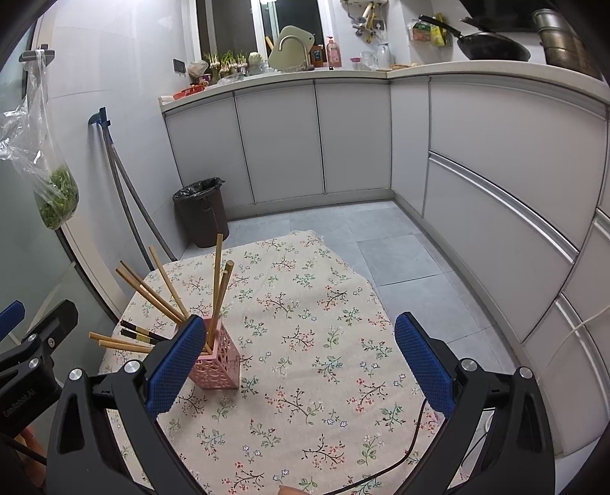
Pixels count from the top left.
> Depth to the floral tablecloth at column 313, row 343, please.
37.5 centimetres.
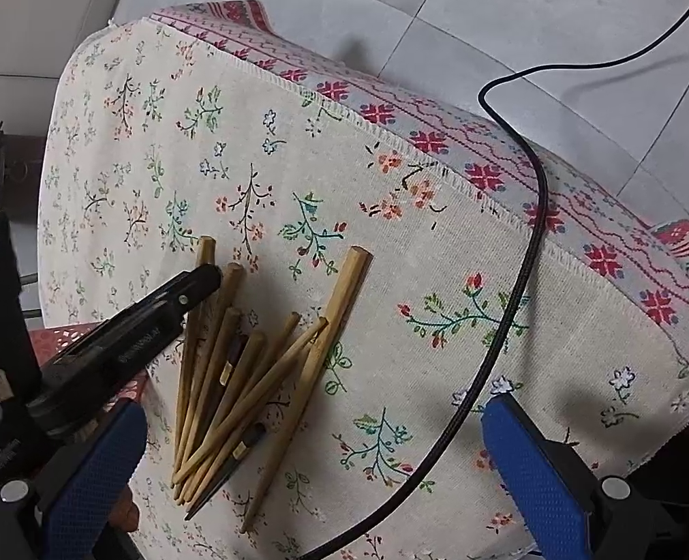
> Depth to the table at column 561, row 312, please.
13.7 centimetres.
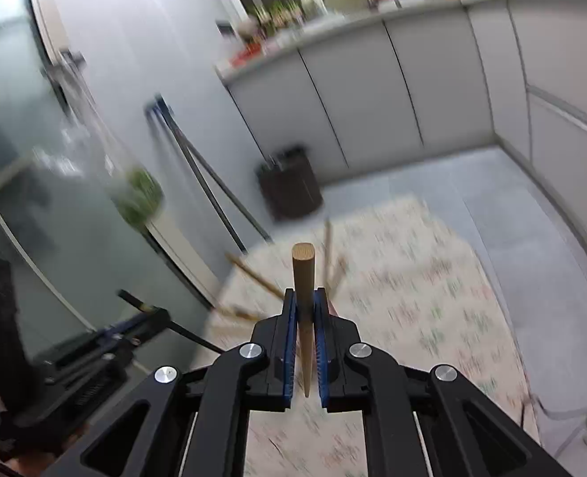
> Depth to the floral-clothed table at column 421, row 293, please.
44.1 centimetres.
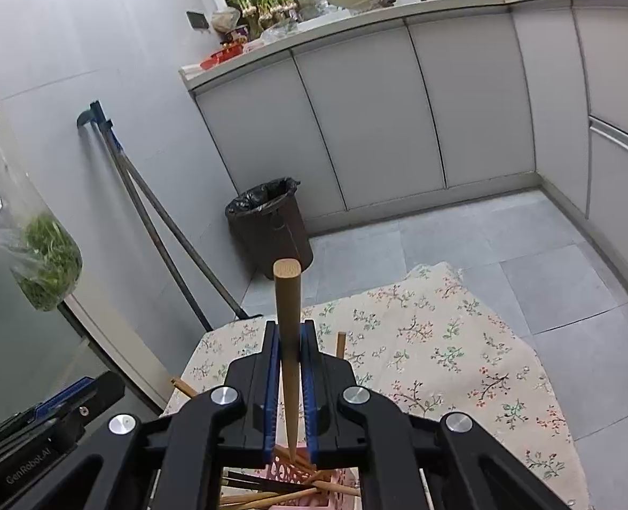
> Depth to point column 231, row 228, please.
120.3 centimetres.
